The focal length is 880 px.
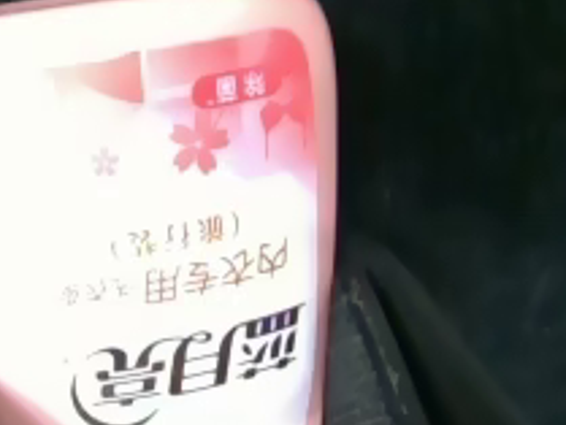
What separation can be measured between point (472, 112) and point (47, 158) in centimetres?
7.1

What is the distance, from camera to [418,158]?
5.33 inches

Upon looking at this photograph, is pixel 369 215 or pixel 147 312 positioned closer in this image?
pixel 147 312

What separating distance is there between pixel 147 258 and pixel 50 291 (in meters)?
0.011

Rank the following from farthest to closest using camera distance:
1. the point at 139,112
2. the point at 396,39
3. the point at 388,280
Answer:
the point at 396,39, the point at 388,280, the point at 139,112

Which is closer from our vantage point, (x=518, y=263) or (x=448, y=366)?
(x=448, y=366)

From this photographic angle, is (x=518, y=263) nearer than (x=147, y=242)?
No

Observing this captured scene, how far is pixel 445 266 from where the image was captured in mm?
142

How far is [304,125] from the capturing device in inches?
3.86

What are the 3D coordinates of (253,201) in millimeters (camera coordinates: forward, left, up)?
(95, 3, 1)

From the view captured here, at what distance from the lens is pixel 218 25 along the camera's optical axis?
0.090 metres

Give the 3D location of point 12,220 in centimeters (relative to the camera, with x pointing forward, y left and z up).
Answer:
(8.6, 2.7, -0.1)

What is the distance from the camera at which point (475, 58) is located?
5.27 inches

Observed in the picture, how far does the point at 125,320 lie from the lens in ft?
0.301

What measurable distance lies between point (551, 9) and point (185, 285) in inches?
2.81

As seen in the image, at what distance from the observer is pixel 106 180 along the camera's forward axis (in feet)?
0.287

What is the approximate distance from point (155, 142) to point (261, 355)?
0.028 meters

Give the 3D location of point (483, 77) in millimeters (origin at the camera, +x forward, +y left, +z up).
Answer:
(135, -27, 19)

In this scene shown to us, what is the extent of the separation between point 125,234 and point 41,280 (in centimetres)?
1.0

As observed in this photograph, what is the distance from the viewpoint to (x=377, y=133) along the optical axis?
0.133m

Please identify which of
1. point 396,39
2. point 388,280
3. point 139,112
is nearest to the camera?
point 139,112

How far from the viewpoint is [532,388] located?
0.153m
